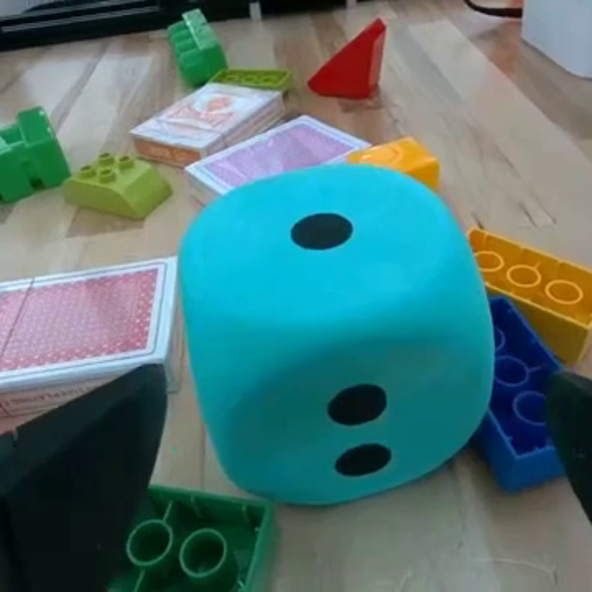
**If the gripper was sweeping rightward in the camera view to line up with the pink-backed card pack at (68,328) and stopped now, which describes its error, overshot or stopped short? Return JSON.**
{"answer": "overshot"}

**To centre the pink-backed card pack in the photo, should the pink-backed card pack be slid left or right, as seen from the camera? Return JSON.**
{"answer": "right"}

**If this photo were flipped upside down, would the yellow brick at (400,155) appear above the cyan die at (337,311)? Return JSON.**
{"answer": "no"}

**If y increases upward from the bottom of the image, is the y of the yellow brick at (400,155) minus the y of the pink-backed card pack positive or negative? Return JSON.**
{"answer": "positive"}

